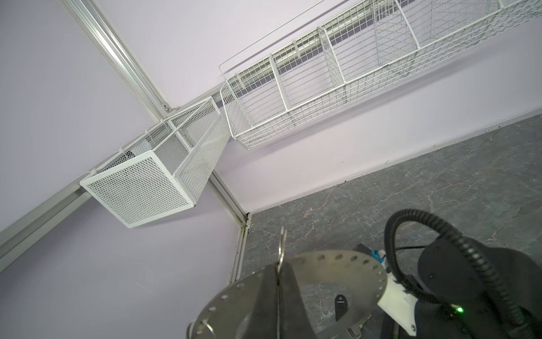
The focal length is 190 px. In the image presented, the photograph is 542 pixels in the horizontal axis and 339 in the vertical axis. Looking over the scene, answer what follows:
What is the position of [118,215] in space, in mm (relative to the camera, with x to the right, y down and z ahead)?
(-258, 75, 313)

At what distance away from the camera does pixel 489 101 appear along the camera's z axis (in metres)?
0.492

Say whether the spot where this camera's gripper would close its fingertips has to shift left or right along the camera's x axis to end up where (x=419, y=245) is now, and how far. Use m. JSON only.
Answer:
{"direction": "right", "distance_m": 0.278}

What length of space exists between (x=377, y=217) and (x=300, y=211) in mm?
210

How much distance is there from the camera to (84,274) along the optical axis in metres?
0.288

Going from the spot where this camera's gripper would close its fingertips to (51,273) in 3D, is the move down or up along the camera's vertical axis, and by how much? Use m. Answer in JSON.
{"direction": "down", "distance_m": 0.085}

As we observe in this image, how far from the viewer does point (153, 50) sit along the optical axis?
0.450m

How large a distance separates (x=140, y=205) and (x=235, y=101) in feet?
1.002

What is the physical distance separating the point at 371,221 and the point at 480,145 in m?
0.329

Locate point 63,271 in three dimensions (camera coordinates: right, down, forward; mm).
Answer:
(-300, 138, 270)

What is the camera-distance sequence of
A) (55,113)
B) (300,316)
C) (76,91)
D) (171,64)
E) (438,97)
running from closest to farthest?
(300,316) → (55,113) → (76,91) → (171,64) → (438,97)

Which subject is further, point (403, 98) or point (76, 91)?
point (403, 98)

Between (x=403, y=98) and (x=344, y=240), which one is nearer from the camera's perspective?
(x=344, y=240)

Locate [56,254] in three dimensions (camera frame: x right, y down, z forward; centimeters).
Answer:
(-30.9, 11.5, 26.9)

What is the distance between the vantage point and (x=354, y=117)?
1.740ft

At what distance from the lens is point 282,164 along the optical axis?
61.1cm

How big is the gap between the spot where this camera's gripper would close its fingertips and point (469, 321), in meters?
0.172

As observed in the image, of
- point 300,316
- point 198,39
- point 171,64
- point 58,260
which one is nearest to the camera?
point 300,316

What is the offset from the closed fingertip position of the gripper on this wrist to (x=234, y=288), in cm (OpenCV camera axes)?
(-2.1, 1.1, 1.0)

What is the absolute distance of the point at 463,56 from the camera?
1.469 ft

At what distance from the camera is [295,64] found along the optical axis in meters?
0.454

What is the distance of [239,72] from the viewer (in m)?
0.442

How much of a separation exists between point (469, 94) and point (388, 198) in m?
0.329

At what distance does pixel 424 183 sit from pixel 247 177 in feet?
1.610

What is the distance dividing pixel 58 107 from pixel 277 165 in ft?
1.599

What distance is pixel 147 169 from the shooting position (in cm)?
26.7

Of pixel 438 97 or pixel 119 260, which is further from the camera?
pixel 438 97
